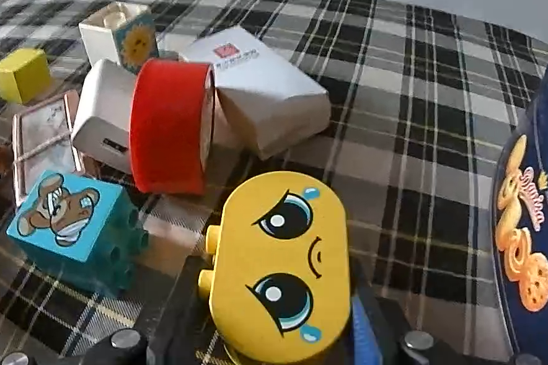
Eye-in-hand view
To get the red roll onto the teal bear block located at <77, 227>, is the required image direction down or up?
Down
in the frame, does the yellow face block located at <276, 285> sit left or right of the teal bear block located at <77, 227>?
Right
Toward the red roll: must the yellow face block located at <276, 285> shift left or right in the frame?
Left
Is the yellow face block located at <276, 285> narrow enough for the robot's fingers, which open to 0.9 in? (Y/N)
N
In image coordinates, must the yellow face block located at <276, 285> move up or down to reach the red roll?
Up
